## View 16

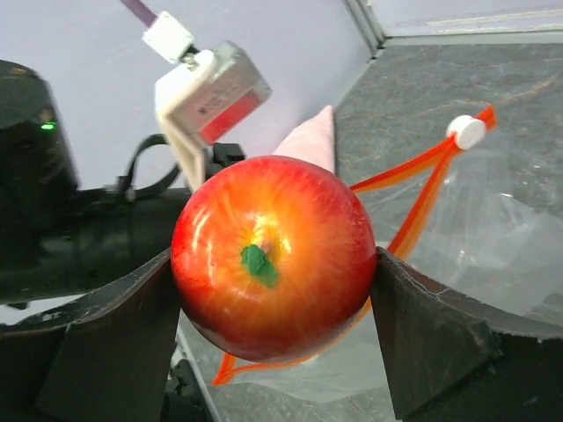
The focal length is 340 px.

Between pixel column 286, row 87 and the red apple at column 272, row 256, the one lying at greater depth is pixel column 286, row 87.
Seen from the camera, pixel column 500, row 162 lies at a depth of 0.425 m.
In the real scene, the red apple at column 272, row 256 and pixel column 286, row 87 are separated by 0.667 m, point to point.
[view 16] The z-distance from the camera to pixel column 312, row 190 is 0.113 m.
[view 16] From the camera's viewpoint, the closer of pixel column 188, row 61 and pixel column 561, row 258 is pixel column 188, row 61.
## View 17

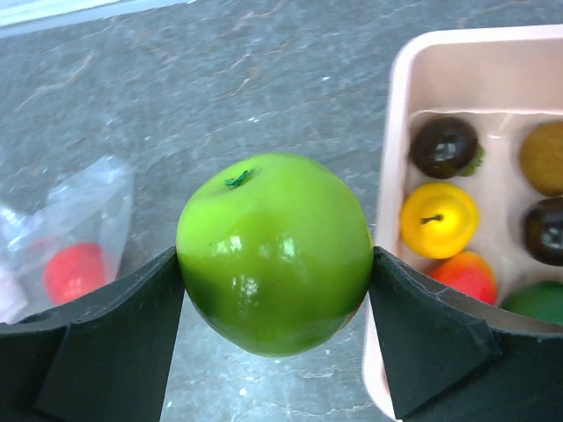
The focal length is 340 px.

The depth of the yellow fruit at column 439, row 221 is 0.298 m.
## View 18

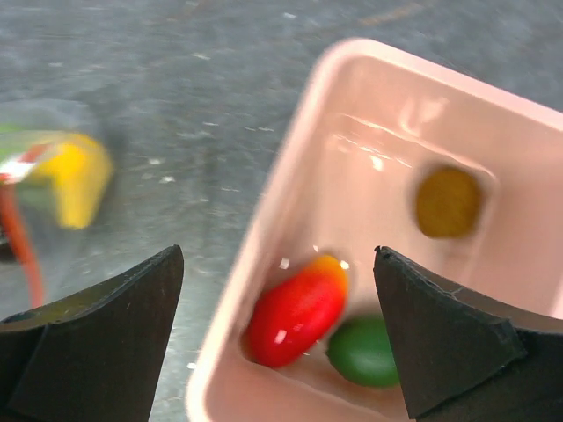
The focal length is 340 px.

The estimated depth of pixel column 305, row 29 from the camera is 0.379 m.
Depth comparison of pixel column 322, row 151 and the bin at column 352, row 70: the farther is pixel column 322, row 151.
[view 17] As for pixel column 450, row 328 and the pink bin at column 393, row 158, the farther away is the pink bin at column 393, row 158.
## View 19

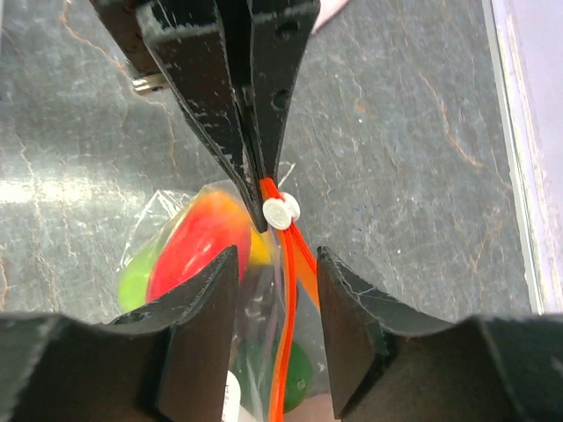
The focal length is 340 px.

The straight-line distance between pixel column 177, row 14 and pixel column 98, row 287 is 0.345 m.
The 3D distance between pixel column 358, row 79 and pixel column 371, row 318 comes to 0.484 m.
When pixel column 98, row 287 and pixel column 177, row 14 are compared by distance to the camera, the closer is pixel column 177, row 14.
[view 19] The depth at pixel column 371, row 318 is 0.074 m.
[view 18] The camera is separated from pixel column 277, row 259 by 0.363 m.
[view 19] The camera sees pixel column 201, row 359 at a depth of 0.082 m.
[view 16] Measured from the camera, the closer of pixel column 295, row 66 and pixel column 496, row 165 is pixel column 496, row 165.
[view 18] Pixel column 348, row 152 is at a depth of 0.373 m.
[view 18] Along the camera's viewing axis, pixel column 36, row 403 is 0.065 m out.
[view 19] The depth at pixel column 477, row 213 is 0.517 m.
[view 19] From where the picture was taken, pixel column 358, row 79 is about 0.496 m away.
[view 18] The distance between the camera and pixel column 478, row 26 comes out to 0.379 m.
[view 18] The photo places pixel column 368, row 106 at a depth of 0.298 m.
